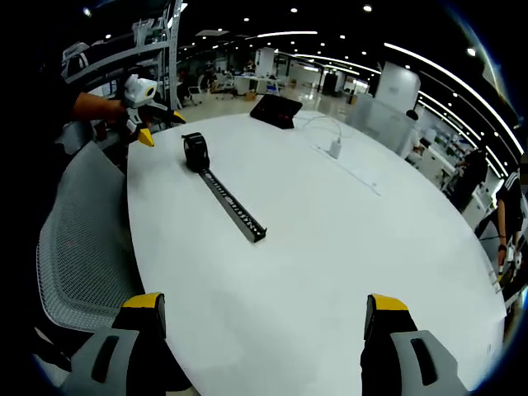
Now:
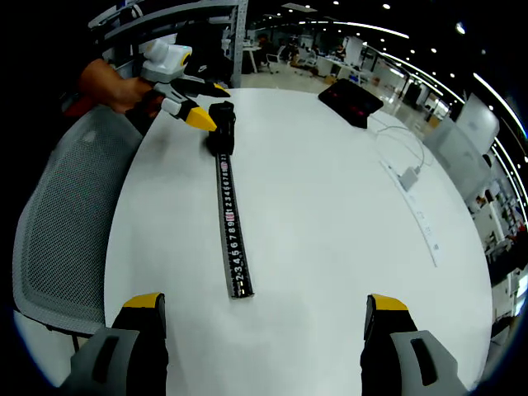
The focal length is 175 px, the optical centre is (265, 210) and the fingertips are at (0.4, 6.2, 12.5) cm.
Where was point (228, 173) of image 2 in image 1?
[213, 179]
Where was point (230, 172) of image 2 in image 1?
[214, 177]
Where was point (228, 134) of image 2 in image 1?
[204, 154]
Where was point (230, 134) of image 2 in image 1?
[205, 153]
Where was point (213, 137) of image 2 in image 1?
[191, 159]
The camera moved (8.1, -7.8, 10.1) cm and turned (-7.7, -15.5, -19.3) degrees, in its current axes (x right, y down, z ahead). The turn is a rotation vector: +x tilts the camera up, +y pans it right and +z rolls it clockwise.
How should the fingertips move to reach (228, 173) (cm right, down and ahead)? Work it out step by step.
In image 1: (213, 179)
Lens distortion: small
Corrected for the turn = (213, 179) rotated by (7.7, 15.5, 19.3) degrees = (277, 148)
Shift in x = 277 − 228 = 49 px
Pixels from centre = 277 − 265 = 12 px
Depth = (focal length × move right − pixels from centre × move ahead) / shift = (175 × 8.1 − 12 × 10.1) / 49 = (1417.5 − 121.2) / 49 = 1296.3 / 49 = 26.5 cm
Right of the camera ≈ -5.9 cm
Down from the camera ≈ -5.8 cm
Offset = (right, down, depth) − fingertips = (-5.9, -5.8, 26.5) − (0.4, 6.2, 12.5) = (-6.3, -12.0, 14.0) cm
If I closed now, would that point be between the fingertips? no
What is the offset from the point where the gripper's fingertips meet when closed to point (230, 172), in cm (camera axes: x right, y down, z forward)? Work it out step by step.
In image 1: (214, 177)
Lens distortion: small
Corrected for the turn = (214, 177) rotated by (7.7, 15.5, 19.3) degrees = (279, 146)
Shift in x = 279 − 230 = 49 px
Pixels from centre = 279 − 265 = 14 px
Depth = (focal length × move right − pixels from centre × move ahead) / shift = (175 × 8.1 − 14 × 10.1) / 49 = (1417.5 − 141.4) / 49 = 1276.1 / 49 = 26.0 cm
Right of the camera ≈ -5.4 cm
Down from the camera ≈ -5.9 cm
Offset = (right, down, depth) − fingertips = (-5.4, -5.9, 26.0) − (0.4, 6.2, 12.5) = (-5.8, -12.1, 13.5) cm
If I closed now, would that point be between the fingertips? no
